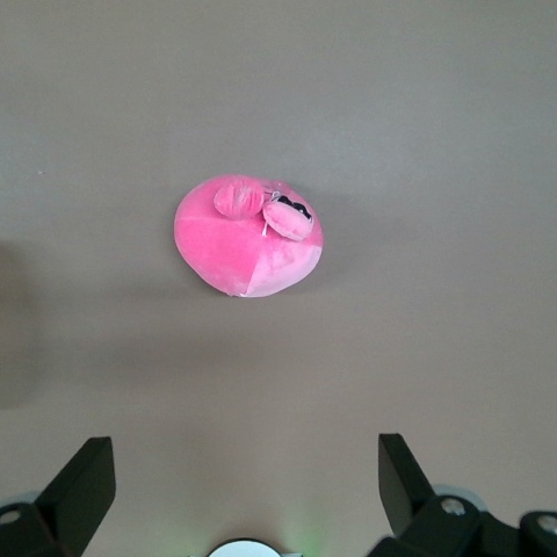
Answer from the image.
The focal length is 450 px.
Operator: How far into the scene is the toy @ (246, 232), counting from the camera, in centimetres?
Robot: 49.5 centimetres.
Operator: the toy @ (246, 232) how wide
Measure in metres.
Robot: 0.182 metres.
